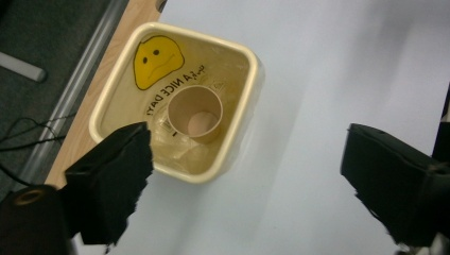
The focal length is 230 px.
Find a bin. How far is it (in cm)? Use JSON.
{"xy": [241, 106], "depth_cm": 23.9}
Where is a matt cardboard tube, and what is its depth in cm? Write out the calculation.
Pixel: (193, 113)
Endpoints: (176, 129), (213, 93)
Size in the image = √((213 - 176)² + (129 - 93)²) = 52 px
Actual size ≈ 7.9 cm
Depth = focal length × actual size / size in the image = 230 × 7.9 / 52 = 34.9 cm
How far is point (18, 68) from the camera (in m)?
1.411
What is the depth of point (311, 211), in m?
0.343
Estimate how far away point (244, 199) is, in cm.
36.2
